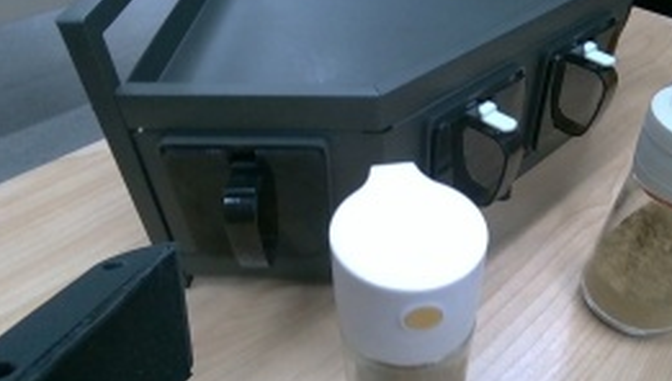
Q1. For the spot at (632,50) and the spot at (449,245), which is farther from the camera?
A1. spot at (632,50)

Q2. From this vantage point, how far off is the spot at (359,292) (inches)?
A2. 9.2

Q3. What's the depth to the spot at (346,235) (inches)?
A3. 9.8

